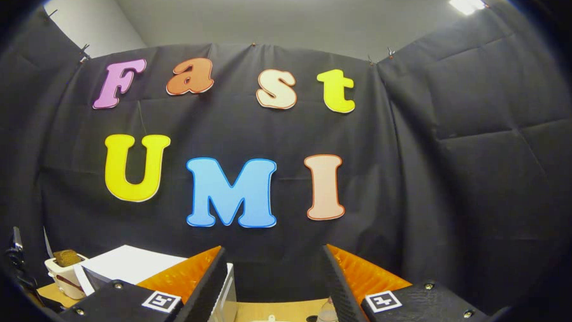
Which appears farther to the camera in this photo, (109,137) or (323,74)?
(323,74)

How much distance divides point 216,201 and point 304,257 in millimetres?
425

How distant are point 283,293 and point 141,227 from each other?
647mm

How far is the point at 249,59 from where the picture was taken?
33.31 inches

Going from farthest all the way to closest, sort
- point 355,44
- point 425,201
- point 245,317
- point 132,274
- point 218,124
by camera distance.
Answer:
point 355,44
point 218,124
point 425,201
point 245,317
point 132,274

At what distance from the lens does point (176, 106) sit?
2.374ft

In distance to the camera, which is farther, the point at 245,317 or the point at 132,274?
the point at 245,317

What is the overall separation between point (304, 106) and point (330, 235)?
24.22 inches

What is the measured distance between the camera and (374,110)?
35.34 inches

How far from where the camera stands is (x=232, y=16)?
1578mm

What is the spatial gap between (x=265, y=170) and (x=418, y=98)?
2.327ft

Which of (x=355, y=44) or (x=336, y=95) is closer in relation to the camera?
(x=336, y=95)

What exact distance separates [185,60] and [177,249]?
93.5 cm

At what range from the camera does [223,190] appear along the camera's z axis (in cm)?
71.0

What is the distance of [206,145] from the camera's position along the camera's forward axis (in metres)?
0.73

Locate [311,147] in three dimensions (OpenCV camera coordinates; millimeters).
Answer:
(104, -61, 813)

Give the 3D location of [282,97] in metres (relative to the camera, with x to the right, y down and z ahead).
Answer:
(-0.013, -0.303, 0.829)

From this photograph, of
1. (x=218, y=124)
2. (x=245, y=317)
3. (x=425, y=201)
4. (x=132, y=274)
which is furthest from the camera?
(x=218, y=124)

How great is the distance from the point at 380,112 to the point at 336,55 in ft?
1.45

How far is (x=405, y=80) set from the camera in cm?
75.2

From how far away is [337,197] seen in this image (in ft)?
2.60

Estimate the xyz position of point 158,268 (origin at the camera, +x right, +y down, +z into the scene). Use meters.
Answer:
(-0.332, 0.323, 0.393)

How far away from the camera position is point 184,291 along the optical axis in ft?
0.26
